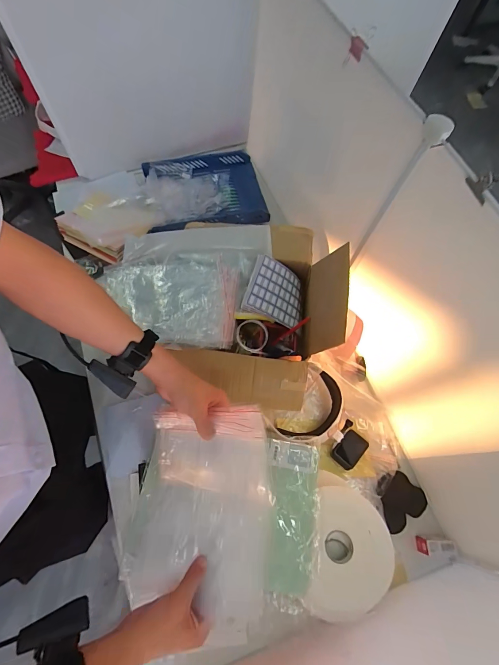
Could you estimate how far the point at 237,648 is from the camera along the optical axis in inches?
21.49

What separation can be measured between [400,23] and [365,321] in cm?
75.7

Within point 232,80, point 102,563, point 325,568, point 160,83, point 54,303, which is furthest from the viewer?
point 102,563

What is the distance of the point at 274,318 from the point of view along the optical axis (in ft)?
2.067

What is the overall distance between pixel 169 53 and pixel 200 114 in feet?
0.697

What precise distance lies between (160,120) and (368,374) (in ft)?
3.736

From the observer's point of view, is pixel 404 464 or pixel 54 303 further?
pixel 404 464

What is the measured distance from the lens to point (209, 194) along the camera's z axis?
894 mm

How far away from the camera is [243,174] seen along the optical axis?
0.963m

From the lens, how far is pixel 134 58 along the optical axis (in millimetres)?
946

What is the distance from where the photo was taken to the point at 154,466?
1.985 feet

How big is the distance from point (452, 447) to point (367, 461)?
0.565 ft

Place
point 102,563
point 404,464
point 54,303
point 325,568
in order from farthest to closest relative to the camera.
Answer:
point 102,563 → point 404,464 → point 325,568 → point 54,303

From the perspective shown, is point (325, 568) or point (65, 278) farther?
point (325, 568)

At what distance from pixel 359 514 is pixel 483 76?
103.53 inches

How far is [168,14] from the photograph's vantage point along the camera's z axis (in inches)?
31.04

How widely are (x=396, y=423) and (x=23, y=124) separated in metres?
1.957

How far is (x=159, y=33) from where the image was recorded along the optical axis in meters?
0.850

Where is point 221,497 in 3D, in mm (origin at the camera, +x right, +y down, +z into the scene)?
(-42, 243, 474)

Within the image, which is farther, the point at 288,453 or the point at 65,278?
the point at 288,453

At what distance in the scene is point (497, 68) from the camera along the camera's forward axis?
6.368ft

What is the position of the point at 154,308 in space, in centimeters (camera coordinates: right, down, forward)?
(-18.6, -4.7, 62.2)

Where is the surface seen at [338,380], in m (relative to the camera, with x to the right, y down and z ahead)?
(0.193, 0.105, 0.713)
